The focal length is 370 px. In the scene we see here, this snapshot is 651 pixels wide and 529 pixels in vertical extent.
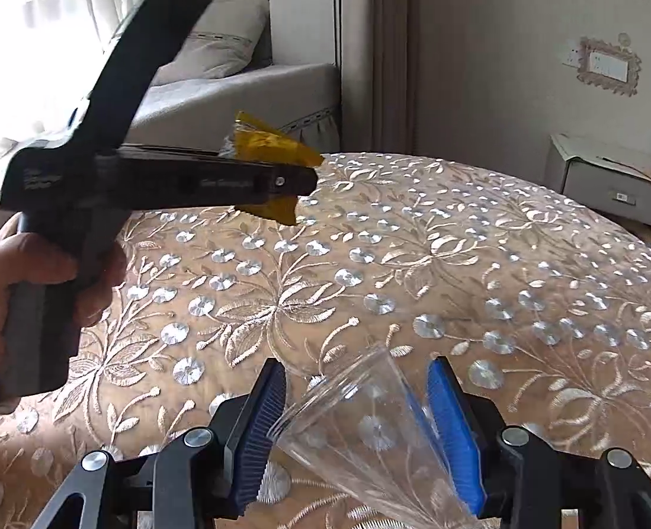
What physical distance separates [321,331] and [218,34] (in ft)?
3.92

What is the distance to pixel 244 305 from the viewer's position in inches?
11.59

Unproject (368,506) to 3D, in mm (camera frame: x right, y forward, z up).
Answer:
(20, 157, -124)

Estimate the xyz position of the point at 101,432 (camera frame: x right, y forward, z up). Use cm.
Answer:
(-15.7, 19.6, -11.1)

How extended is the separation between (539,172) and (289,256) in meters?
1.39

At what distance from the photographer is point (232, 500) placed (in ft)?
0.20

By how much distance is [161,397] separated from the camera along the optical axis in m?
0.22

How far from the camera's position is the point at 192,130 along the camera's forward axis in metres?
0.59

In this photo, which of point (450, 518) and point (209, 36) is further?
point (209, 36)

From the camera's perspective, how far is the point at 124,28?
10.4cm

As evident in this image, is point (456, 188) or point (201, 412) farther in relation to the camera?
point (456, 188)

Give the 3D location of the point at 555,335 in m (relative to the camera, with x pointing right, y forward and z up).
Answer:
(0.177, 0.237, -0.054)

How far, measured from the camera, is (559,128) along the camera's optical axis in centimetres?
117.1

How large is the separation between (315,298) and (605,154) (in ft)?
4.10

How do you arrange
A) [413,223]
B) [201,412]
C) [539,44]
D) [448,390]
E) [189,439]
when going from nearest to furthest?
[189,439] → [448,390] → [201,412] → [413,223] → [539,44]

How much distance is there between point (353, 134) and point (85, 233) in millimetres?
1035

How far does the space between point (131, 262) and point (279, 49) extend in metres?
1.03

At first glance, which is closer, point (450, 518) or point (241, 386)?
point (450, 518)

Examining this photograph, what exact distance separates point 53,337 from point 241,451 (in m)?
0.14

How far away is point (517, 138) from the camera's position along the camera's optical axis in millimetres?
1281

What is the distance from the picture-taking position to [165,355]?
25.4 cm

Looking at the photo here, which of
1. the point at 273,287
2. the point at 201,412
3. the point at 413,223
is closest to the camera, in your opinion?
the point at 201,412

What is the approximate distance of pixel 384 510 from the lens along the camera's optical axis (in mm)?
153
